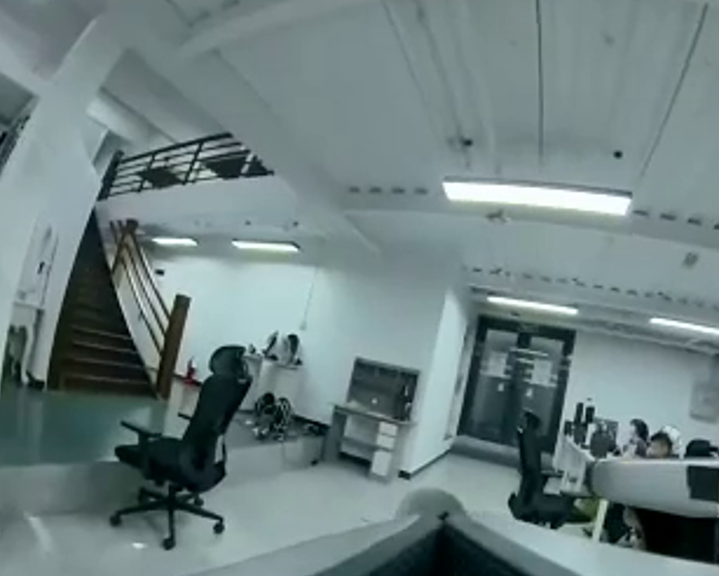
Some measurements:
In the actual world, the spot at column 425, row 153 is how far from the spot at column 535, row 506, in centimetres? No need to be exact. 273 centimetres.
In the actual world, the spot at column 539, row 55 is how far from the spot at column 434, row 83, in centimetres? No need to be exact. 63 centimetres.
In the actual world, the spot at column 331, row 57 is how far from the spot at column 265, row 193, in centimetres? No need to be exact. 244 centimetres.
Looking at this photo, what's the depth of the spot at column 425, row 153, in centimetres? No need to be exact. 264 centimetres.
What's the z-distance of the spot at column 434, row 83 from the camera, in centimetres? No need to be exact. 196 centimetres.
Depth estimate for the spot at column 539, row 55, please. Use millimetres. 1510 millimetres.
